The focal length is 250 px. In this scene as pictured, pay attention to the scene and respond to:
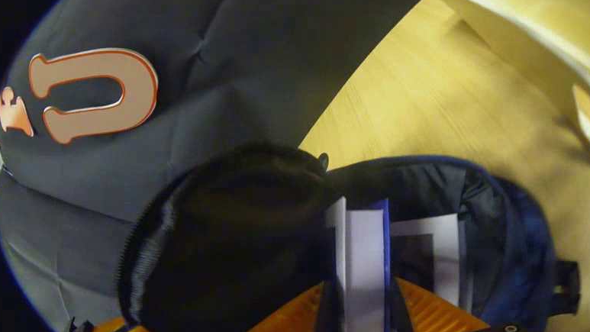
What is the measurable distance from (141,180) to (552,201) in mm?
812

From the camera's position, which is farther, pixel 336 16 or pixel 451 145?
pixel 336 16

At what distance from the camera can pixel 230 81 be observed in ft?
1.448

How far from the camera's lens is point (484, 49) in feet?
0.654

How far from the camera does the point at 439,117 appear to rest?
0.872 ft

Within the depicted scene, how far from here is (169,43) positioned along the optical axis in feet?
1.058

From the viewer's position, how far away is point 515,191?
0.484 feet

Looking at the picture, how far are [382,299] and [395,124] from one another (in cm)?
29.6

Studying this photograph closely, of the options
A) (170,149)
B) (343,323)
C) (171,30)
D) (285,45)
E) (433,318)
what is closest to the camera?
(433,318)

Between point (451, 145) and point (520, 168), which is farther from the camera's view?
point (451, 145)

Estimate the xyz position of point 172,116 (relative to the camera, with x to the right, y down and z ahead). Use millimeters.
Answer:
(-267, -119, 471)

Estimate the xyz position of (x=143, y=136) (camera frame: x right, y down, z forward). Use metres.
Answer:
(-0.356, -0.079, 0.486)

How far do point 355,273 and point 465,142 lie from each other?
0.211 meters

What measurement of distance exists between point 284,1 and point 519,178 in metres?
0.421

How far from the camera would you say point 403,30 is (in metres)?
0.357

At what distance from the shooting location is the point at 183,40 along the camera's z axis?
1.075 feet

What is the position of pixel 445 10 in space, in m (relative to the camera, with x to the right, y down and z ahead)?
(0.222, -0.297, 0.264)

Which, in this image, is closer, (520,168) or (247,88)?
(520,168)

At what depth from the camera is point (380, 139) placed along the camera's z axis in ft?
1.214

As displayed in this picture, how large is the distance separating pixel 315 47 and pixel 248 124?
25.3 centimetres

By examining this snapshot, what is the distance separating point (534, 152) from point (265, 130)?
0.545 meters

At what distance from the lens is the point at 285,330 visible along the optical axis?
0.272 ft

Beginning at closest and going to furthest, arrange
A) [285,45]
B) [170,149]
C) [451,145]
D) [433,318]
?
[433,318]
[451,145]
[285,45]
[170,149]
